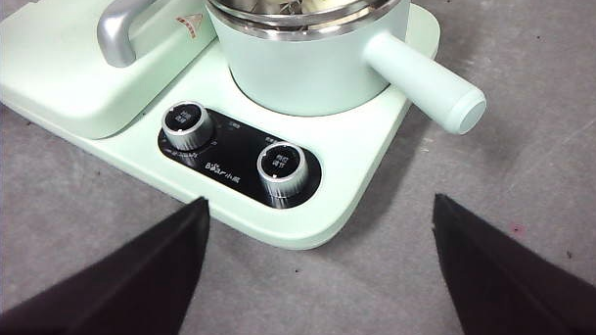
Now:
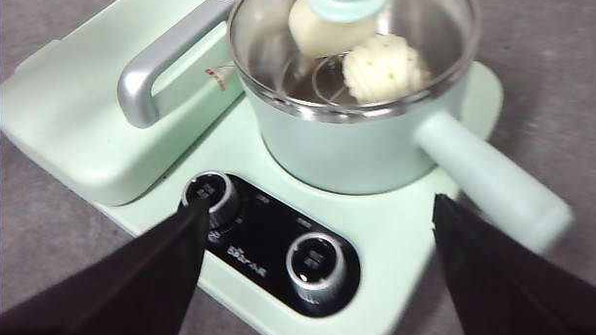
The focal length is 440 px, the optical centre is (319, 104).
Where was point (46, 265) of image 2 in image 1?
[35, 204]
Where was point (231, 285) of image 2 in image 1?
[210, 192]
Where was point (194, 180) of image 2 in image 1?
[171, 110]
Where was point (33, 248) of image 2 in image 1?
[21, 191]
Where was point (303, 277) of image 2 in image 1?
[273, 175]
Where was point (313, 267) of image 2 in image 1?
[280, 166]
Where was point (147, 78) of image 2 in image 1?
[124, 21]
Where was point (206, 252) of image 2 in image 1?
[187, 168]
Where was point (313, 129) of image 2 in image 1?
[276, 49]
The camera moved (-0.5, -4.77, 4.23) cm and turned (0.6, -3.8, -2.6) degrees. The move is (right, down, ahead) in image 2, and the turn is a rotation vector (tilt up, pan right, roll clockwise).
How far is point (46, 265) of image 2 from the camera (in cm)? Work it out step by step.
In image 1: (35, 204)
Lens distortion: small
Without the rotation = (35, 204) rotated by (-0.6, 3.8, 2.6) degrees = (70, 193)
Parallax in y = 193 - 265 = -72 px
Pixels from centre = 193 - 104 = 89 px
Depth = (focal length × move down - pixels from centre × move ahead) / parallax = (440 × (-4.77) - 89 × 4.23) / (-72) = (-2098.8 - 376.47) / (-72) = -2475.27 / (-72) = 34.4 cm
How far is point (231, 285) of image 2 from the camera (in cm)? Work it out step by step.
In image 1: (210, 192)
Lens distortion: small
Without the rotation = (210, 192) rotated by (-0.6, 3.8, 2.6) degrees = (236, 191)
Parallax in y = 191 - 285 = -94 px
Pixels from centre = 191 - 104 = 87 px
Depth = (focal length × move down - pixels from centre × move ahead) / parallax = (440 × (-4.77) - 87 × 4.23) / (-94) = (-2098.8 - 368.01) / (-94) = -2466.81 / (-94) = 26.2 cm
